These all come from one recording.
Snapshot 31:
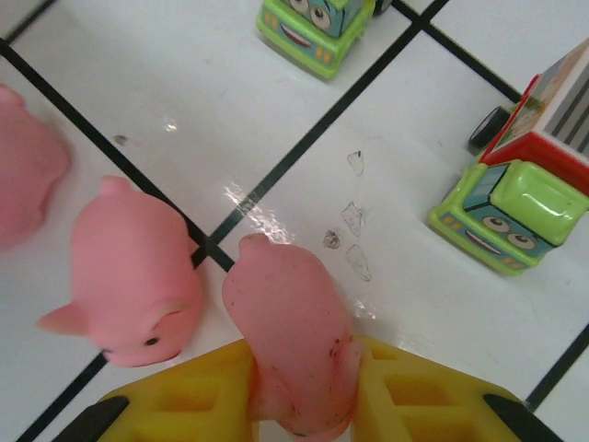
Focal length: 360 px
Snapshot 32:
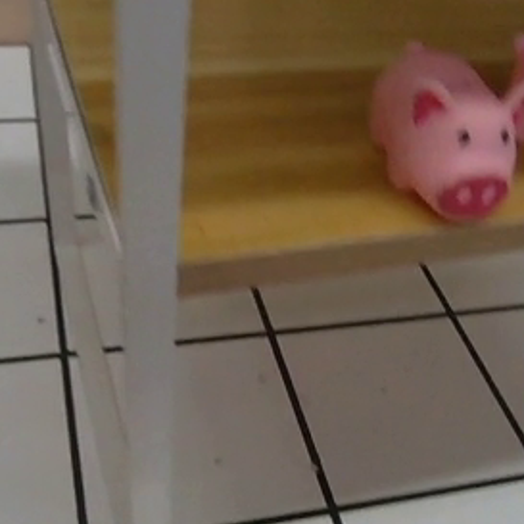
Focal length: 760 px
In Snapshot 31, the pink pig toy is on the left.
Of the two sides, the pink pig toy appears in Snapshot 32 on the right.
